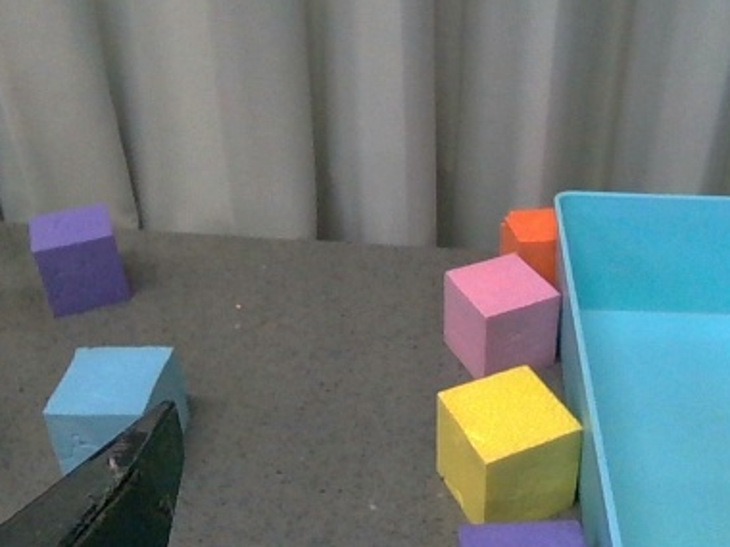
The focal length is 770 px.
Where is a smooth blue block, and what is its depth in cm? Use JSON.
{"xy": [112, 384], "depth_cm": 43.6}
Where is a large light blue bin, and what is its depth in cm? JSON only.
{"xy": [721, 313], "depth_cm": 60.0}
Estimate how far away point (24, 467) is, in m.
0.468
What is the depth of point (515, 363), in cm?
53.1
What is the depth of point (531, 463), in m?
0.403
